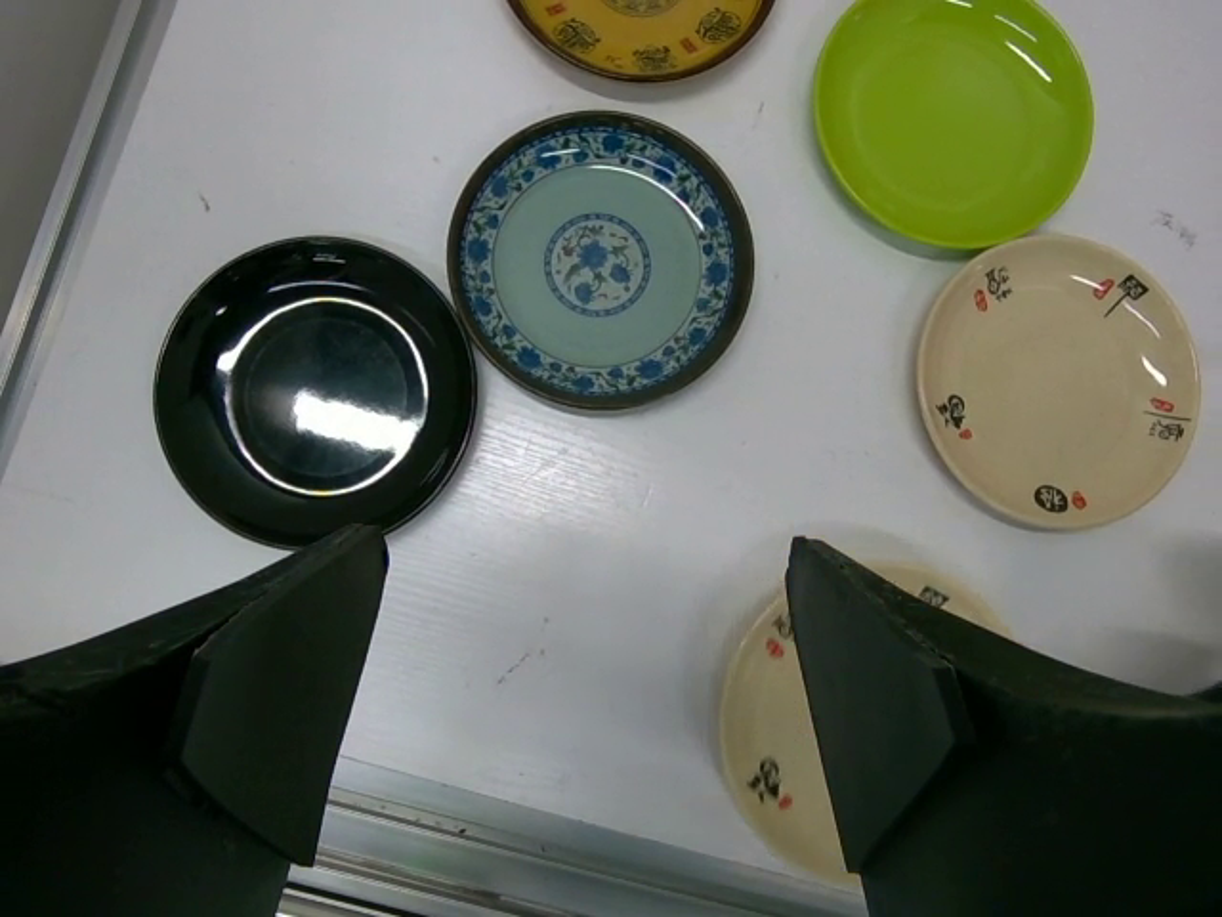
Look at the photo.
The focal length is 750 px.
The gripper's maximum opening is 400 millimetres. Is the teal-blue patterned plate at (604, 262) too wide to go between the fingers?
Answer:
No.
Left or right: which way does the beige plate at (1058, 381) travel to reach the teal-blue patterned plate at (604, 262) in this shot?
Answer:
Left.
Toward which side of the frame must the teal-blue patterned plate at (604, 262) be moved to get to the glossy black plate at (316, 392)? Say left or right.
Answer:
Left.
